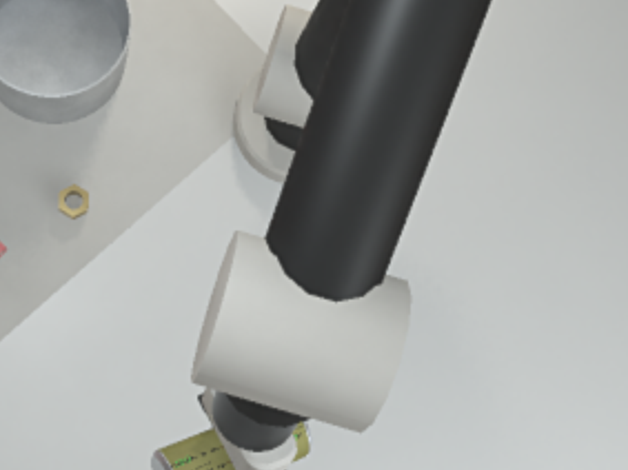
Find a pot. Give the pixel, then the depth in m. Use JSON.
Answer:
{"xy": [43, 14], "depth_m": 1.181}

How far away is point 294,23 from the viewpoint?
1.02 m

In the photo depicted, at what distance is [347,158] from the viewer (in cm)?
66.6

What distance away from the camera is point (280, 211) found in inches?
27.35

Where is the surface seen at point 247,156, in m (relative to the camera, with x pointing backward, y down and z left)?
(-1.183, -0.087, 0.074)

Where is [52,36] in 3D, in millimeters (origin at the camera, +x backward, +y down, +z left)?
(-1177, -225, 295)

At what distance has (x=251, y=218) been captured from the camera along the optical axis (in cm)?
118.6

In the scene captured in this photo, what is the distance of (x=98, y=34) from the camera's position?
119.0cm

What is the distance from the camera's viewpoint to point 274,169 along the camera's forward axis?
3.834 feet

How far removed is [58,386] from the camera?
110.1 cm

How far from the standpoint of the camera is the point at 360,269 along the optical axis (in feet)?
2.24
